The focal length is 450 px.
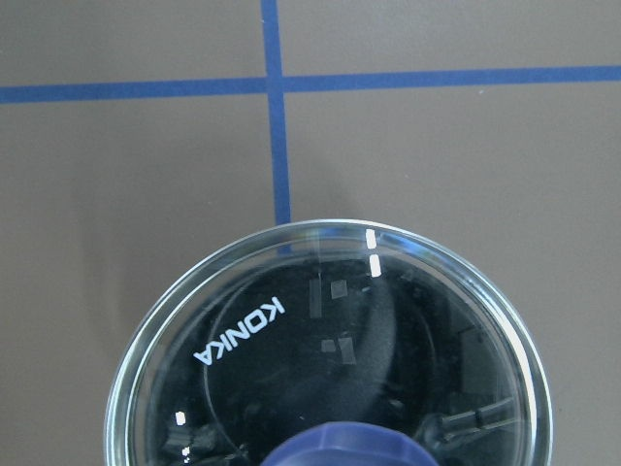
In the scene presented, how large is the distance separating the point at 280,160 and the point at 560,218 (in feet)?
0.63

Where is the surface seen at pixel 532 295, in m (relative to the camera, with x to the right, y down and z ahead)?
(0.150, 0.041, 0.306)

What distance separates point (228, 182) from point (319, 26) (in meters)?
0.12

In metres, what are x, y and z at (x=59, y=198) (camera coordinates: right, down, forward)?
(-0.158, -0.023, 0.283)

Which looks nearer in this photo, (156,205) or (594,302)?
(156,205)

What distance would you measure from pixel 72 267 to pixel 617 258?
1.190 feet

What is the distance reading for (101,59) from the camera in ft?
0.92

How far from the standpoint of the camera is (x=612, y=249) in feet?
1.01

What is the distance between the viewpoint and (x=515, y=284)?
305 mm

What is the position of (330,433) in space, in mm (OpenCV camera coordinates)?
(7, 74, 167)

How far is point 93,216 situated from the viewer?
0.933 feet

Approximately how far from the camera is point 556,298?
0.31 metres

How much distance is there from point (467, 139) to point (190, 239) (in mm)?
192

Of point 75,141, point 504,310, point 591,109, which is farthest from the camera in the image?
point 591,109

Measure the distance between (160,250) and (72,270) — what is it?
0.185ft

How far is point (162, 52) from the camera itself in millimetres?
282

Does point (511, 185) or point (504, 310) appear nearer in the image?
point (504, 310)

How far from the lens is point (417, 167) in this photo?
0.972ft

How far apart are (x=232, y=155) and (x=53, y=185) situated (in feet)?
0.37

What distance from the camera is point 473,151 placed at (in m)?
0.30

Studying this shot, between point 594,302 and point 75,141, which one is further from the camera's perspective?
point 594,302

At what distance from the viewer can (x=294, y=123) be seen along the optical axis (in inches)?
11.40

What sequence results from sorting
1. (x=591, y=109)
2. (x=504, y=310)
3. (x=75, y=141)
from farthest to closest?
(x=591, y=109)
(x=75, y=141)
(x=504, y=310)
